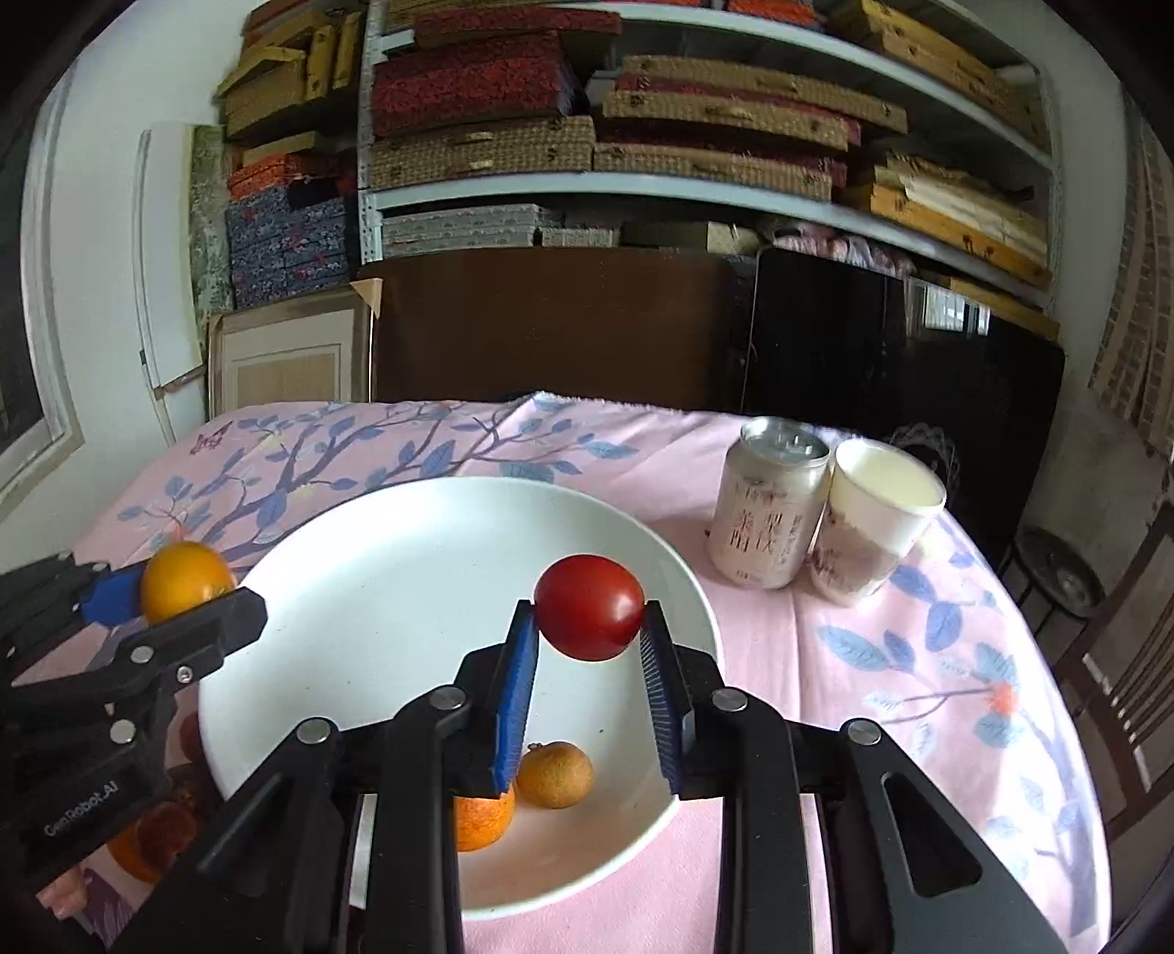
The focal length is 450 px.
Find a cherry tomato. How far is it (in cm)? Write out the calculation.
Position in the image: (588, 604)
Endpoints: (568, 655), (607, 559)
Size in the image = √((607 − 568)² + (655 − 559)²) = 104 px
True size ≈ 2.8 cm
Depth = focal length × true size / size in the image = 450 × 2.8 / 104 = 12.1 cm
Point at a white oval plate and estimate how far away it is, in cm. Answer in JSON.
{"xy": [405, 577], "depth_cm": 25.6}
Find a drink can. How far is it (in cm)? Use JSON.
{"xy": [776, 475], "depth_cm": 22.4}
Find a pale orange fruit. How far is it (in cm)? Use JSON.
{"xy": [478, 820], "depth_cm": 11.6}
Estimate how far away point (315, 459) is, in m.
0.377
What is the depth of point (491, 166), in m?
0.777
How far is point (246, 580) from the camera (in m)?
0.202
